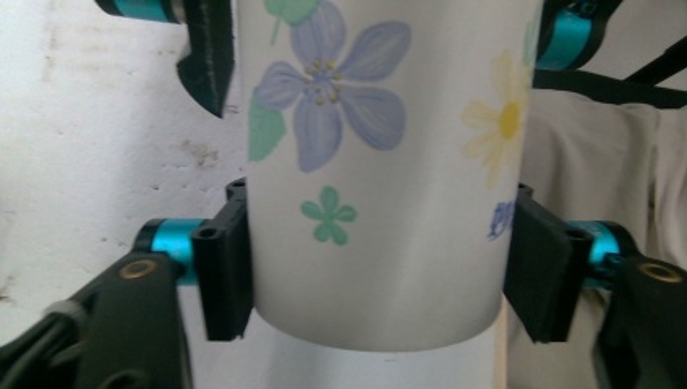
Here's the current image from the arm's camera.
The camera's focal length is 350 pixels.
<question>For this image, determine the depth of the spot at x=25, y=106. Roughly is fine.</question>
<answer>It's 0.18 metres away.</answer>
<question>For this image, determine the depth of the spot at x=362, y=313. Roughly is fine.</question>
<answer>It's 0.05 metres away.</answer>
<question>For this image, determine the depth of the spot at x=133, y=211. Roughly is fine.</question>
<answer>It's 0.18 metres away.</answer>
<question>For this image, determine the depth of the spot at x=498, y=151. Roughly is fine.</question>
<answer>It's 0.05 metres away.</answer>
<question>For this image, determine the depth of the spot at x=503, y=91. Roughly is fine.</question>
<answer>It's 0.05 metres away.</answer>
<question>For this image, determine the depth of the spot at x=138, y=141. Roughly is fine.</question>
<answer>It's 0.19 metres away.</answer>
